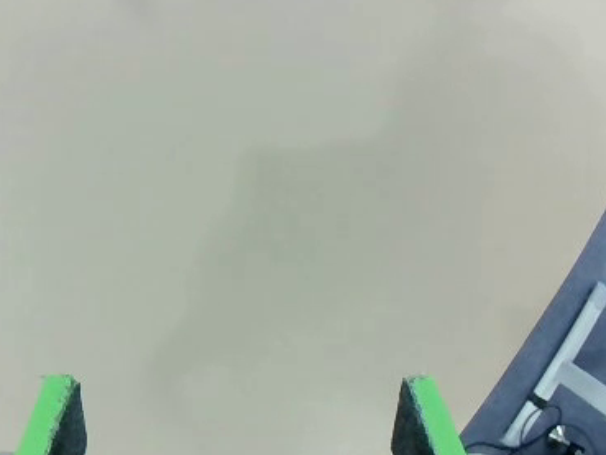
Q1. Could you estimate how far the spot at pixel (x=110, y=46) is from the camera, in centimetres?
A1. It's about 29.0 centimetres away.

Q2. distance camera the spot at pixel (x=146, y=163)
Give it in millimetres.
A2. 305 millimetres or so.

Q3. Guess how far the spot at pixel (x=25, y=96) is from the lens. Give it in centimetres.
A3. Approximately 28.3 centimetres.

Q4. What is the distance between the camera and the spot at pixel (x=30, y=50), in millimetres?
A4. It's 280 millimetres away.

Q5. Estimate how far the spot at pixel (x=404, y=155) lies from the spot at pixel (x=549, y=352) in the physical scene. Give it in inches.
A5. roughly 50.9 inches

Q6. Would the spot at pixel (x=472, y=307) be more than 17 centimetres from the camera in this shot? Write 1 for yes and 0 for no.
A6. 1

